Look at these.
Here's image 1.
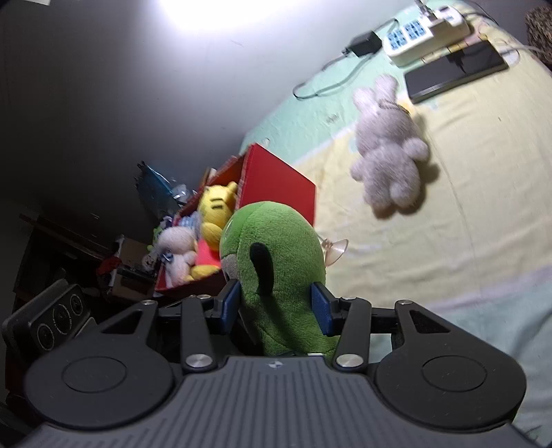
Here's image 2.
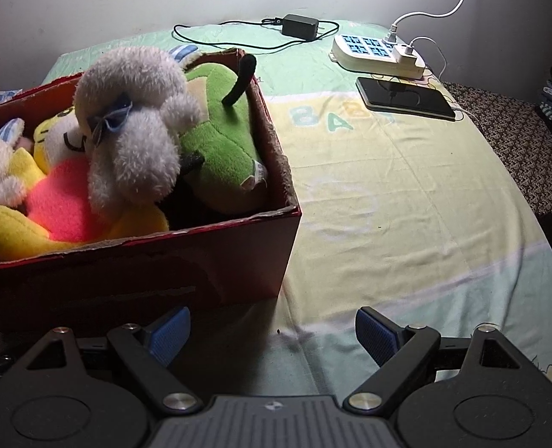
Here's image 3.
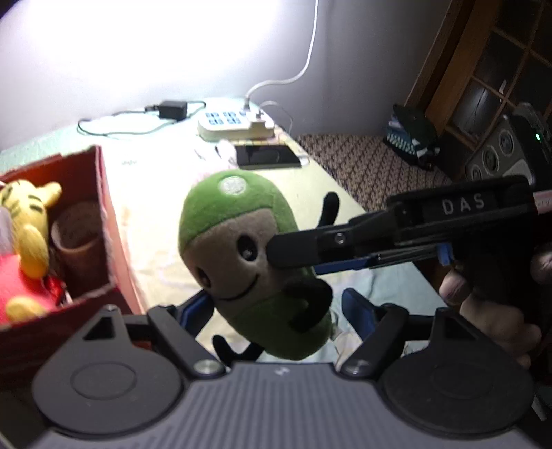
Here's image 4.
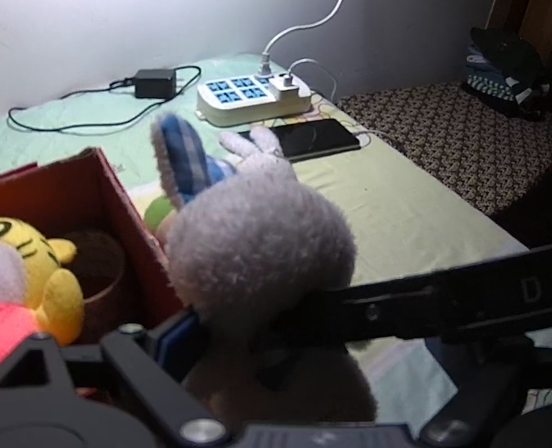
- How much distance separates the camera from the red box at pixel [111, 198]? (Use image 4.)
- I'd say 11.5 inches.
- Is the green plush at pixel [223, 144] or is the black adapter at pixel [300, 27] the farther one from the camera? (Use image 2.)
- My answer is the black adapter.
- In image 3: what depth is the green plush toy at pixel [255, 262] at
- About 4.9 inches.
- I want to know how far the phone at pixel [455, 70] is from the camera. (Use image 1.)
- 9.6 inches.
